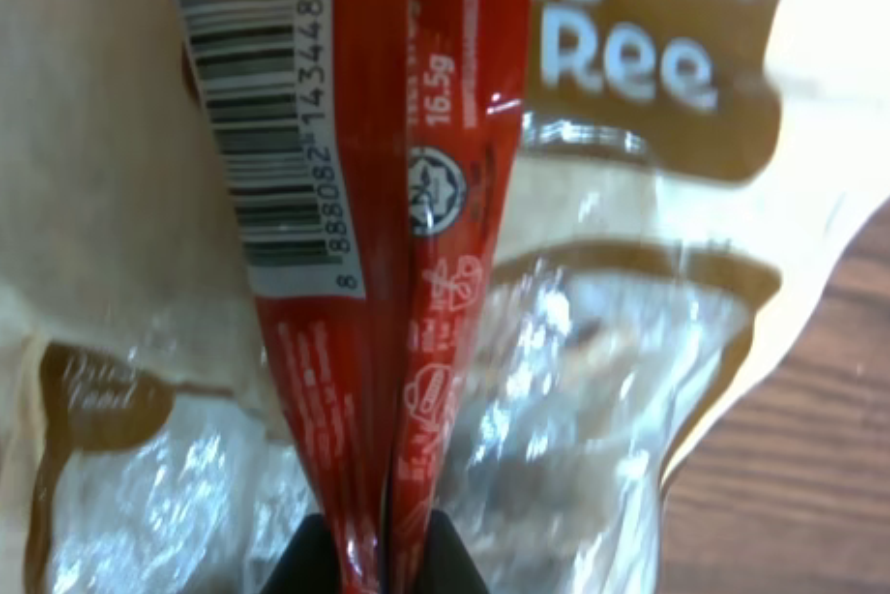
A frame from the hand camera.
On which side, left or right, of the fingers is the beige snack bag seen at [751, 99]?
(A) right
(B) left
Answer: (A)
I want to touch the white barcode label. How should I move, in my own frame?
(A) left: 0.9 cm; down: 5.5 cm; forward: 0.4 cm
(B) left: 0.9 cm; up: 5.5 cm; forward: 0.4 cm
Answer: (B)
How far does the hand need to go straight ahead to be even with the beige snack bag?
Answer: 1.4 cm
how much up/down does the arm need to go, in the gripper frame, to face the beige snack bag straight on
(A) down: 6.3 cm
(B) up: 6.3 cm
Answer: (B)
